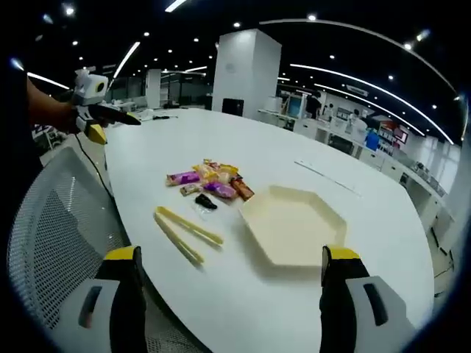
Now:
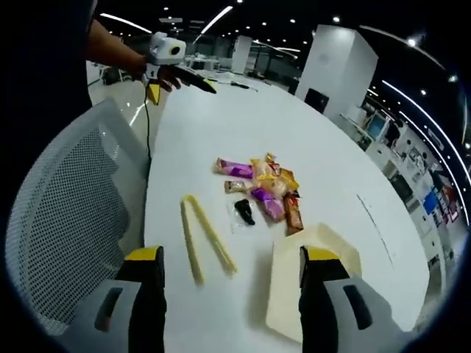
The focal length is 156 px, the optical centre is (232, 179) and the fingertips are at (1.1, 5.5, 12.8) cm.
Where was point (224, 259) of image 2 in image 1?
[207, 239]
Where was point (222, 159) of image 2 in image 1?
[171, 175]
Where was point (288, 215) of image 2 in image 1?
[240, 192]
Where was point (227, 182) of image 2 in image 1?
[182, 188]
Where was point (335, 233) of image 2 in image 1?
[288, 188]
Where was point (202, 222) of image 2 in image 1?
[177, 221]
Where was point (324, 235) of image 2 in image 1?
[277, 193]
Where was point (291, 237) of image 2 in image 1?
[248, 202]
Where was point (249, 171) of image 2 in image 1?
[195, 175]
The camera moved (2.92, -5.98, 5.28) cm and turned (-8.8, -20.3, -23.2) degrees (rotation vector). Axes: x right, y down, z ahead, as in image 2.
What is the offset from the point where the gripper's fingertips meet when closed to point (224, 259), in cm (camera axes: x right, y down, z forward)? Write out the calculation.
Same point in image 1: (207, 239)
Lens distortion: too large to triangulate
Estimated depth ~ 19.9 cm
Right of the camera ~ -1.1 cm
Down from the camera ~ 11.2 cm
From the fingertips = (right, down, depth) - fingertips = (-1.1, 11.2, 19.9) - (1.1, 5.5, 12.8) = (-2.2, 5.7, 7.1) cm
Between the fingers? no
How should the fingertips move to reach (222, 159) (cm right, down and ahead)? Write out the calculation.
Same point in image 1: (171, 175)
Lens distortion: too large to triangulate
Estimated depth ~ 32.8 cm
Right of the camera = (x - centre x) * depth / focal length = (222 - 232) * 32.8 / 156 = -2.1 cm
Down from the camera = (y - centre y) * depth / focal length = (159 - 179) * 32.8 / 156 = -4.2 cm
From the fingertips = (right, down, depth) - fingertips = (-2.1, -4.2, 32.8) - (1.1, 5.5, 12.8) = (-3.2, -9.7, 20.0) cm
Between the fingers? no
